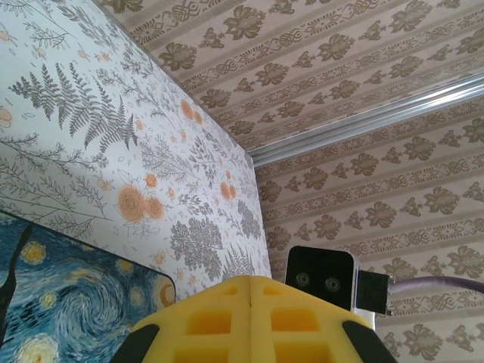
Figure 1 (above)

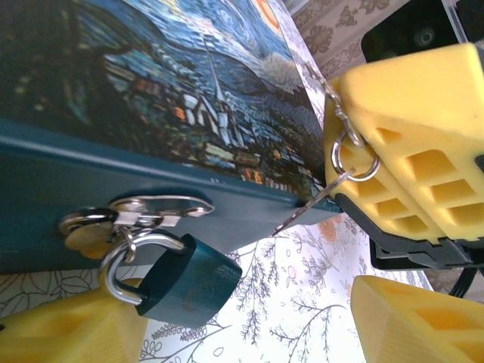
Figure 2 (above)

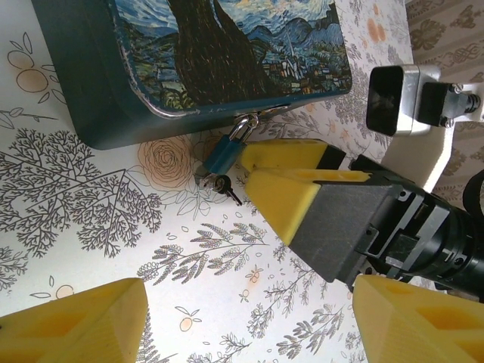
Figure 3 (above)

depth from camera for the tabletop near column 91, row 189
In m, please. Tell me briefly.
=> That's 0.152m.
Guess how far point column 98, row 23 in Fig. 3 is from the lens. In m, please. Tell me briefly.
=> Looks like 0.097m.
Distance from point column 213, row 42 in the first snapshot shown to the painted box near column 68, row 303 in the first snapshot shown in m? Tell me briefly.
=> Best guess: 0.484m.
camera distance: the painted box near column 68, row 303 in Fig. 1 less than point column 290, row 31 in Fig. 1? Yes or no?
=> yes
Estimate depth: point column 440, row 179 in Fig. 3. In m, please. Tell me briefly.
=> About 0.627m from the camera.
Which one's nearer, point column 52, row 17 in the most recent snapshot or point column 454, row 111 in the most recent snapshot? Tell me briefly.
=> Pretty sure it's point column 52, row 17 in the most recent snapshot.
